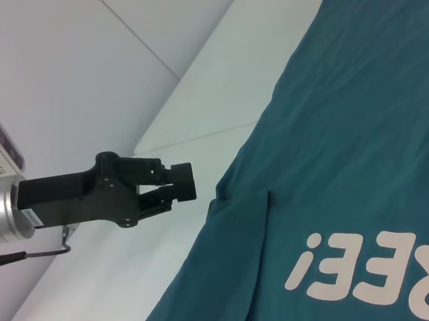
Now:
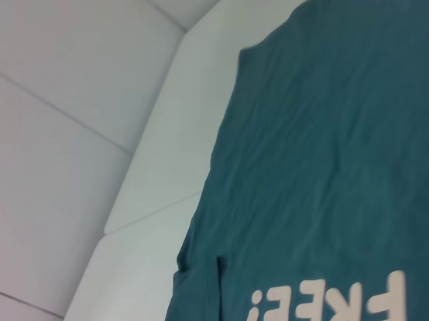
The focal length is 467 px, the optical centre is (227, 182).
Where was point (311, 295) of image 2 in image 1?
[392, 250]
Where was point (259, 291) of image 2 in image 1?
[317, 235]
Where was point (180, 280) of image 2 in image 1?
[217, 209]
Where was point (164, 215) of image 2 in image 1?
[207, 141]
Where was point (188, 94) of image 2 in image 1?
[255, 22]
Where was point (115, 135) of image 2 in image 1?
[165, 54]
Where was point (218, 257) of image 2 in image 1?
[269, 192]
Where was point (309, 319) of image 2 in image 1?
[385, 277]
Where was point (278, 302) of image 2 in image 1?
[342, 250]
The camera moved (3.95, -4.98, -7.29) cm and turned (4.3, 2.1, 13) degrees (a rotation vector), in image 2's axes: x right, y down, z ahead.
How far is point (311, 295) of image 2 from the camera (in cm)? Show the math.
Same point in image 1: (392, 250)
Lens distortion: small
With the camera's turn undone = (392, 250) rotated by (-4.3, -2.1, -13) degrees = (390, 248)
Disparity in x = 390 - 311 = 79 px
Pixels from centre = 390 - 227 = 163 px
Depth = (focal length * move right - pixels from centre * move ahead) / disparity = (467 * 3.95 - 163 * (-7.29)) / 79 = (1844.65 - (-1188.27)) / 79 = 3032.92 / 79 = 38.4 cm
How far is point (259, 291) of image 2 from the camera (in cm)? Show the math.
Same point in image 1: (317, 235)
Lens distortion: small
With the camera's turn undone = (317, 235) rotated by (-4.3, -2.1, -13) degrees = (314, 250)
Disparity in x = 314 - 259 = 55 px
Pixels from centre = 314 - 227 = 87 px
Depth = (focal length * move right - pixels from centre * move ahead) / disparity = (467 * 3.95 - 87 * (-7.29)) / 55 = (1844.65 - (-634.23)) / 55 = 2478.88 / 55 = 45.1 cm
